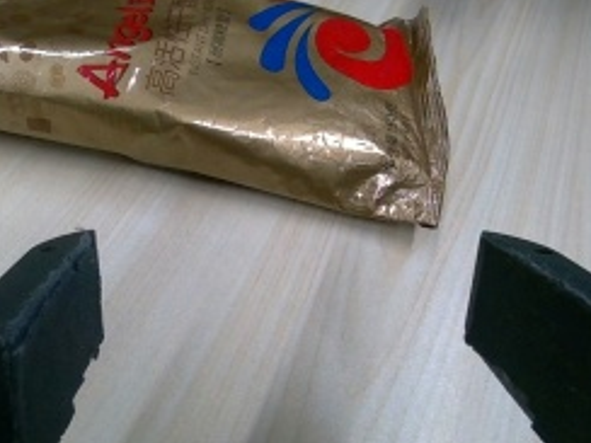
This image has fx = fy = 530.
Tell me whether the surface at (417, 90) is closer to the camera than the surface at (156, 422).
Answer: nope
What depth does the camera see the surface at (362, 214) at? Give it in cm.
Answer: 16.7
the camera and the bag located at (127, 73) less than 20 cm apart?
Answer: yep
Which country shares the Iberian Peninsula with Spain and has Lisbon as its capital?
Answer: The country is Portugal.
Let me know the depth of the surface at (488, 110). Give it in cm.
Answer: 21.5
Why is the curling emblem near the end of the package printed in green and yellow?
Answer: The emblem is not green and yellow; it is printed in red and blue.
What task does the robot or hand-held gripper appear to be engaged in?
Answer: The gripper appears to be approaching a package on a table, possibly in order to pick it up.
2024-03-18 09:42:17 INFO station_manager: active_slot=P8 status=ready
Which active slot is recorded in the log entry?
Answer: The active slot recorded in the log entry is P8.
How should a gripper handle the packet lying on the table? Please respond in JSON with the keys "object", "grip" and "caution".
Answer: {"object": "sealed packet", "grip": "Close the jaws gently around the body of the packet and lift it slowly.", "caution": "Avoid sharp edges and excessive force, which could puncture or tear the packaging."}
